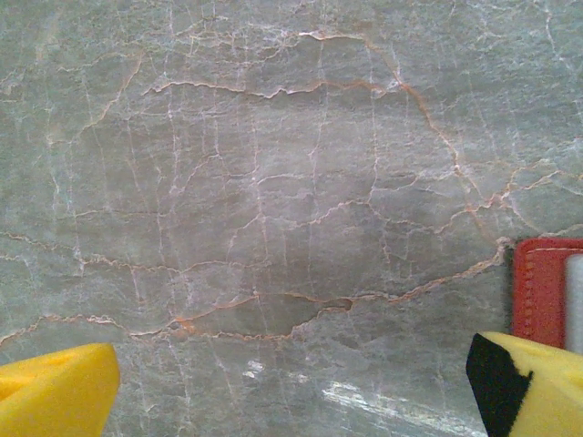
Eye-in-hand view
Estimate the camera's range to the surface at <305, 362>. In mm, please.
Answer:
136 mm
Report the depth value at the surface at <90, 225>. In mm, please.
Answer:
161 mm
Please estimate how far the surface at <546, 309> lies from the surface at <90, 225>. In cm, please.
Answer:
18.1 cm
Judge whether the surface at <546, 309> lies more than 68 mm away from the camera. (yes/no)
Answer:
yes
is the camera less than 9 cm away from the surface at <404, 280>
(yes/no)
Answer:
no
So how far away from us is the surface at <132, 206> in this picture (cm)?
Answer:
15.5 cm
